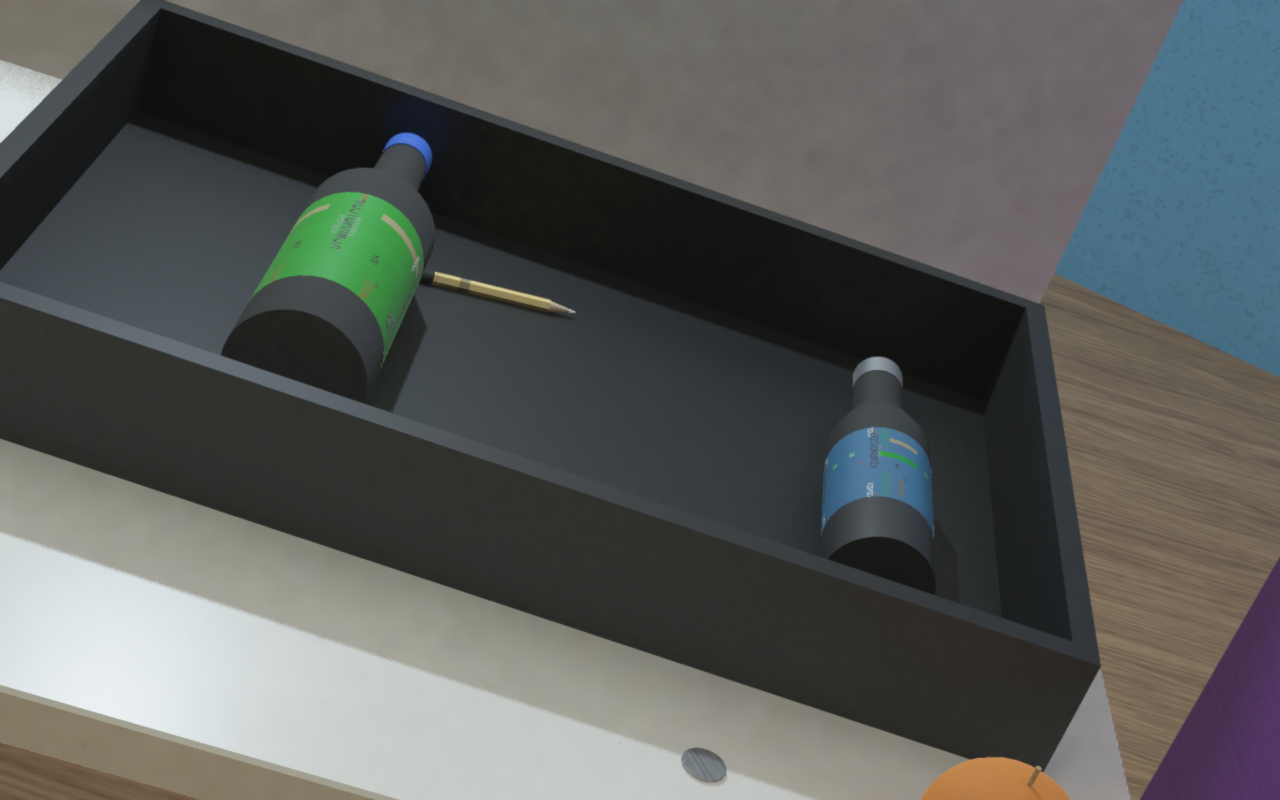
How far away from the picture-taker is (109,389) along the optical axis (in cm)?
100.8

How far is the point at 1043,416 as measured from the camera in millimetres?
1239

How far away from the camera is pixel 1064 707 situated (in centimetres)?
104.0

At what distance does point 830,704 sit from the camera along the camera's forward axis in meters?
1.053

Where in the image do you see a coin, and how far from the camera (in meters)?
[703, 765], 0.985 meters

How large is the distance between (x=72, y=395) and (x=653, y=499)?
12.59 inches

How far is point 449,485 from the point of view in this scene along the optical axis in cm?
101.5

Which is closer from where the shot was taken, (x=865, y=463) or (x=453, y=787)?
(x=453, y=787)

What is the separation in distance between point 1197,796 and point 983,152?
48.1 centimetres

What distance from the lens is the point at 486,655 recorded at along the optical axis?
1006 millimetres

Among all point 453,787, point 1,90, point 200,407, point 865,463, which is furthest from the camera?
point 1,90

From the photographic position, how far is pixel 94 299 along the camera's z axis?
1155mm

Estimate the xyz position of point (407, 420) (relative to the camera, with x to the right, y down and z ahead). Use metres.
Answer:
(-0.110, 0.010, 1.014)

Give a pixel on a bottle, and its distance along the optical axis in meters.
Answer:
(879, 484), 1.137 meters

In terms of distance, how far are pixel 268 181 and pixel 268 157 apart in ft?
0.111

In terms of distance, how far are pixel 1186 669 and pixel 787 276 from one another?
1.261 meters

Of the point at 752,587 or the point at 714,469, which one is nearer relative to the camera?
the point at 752,587

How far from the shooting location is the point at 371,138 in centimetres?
135.4

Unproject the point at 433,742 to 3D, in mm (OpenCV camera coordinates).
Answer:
(-91, 150, 941)
